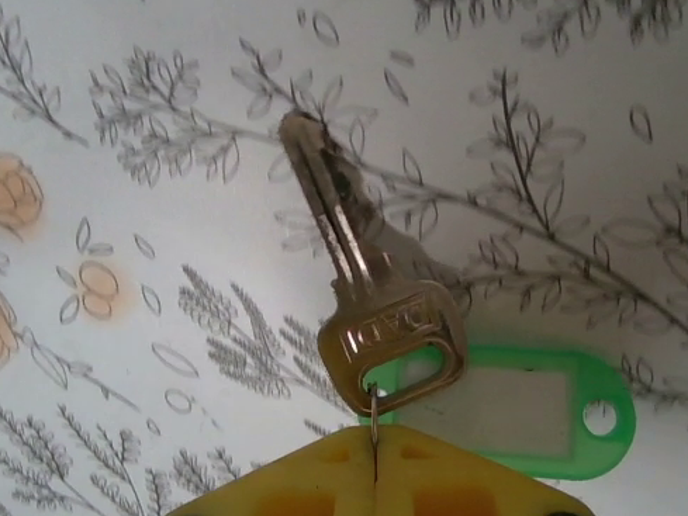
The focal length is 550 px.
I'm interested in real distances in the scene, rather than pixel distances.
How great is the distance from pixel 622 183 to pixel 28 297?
0.121 metres

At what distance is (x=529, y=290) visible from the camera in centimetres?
9.5

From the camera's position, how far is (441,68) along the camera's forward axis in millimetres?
83

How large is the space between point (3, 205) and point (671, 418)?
0.450 ft

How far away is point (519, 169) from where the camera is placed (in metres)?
0.087

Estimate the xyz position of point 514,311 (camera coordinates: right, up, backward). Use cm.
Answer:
(3.1, -1.0, -9.8)

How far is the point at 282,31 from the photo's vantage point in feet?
0.283

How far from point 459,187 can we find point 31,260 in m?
0.091

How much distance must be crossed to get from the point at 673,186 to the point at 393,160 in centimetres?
4.4

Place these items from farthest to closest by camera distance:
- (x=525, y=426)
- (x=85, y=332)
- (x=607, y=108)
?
(x=85, y=332) > (x=525, y=426) > (x=607, y=108)

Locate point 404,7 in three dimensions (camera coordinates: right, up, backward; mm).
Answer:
(9, 38, -81)

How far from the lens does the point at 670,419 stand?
3.94 inches

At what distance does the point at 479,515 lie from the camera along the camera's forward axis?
0.234 ft

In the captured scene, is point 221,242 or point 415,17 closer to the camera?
point 415,17

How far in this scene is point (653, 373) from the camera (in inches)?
3.81

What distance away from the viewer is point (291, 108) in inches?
3.59

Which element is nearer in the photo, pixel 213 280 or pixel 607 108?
pixel 607 108

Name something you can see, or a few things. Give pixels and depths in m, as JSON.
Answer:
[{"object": "green tag", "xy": [539, 415], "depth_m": 0.102}, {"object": "flowered table", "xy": [82, 33], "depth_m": 0.094}, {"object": "metal key", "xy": [360, 279], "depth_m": 0.094}]
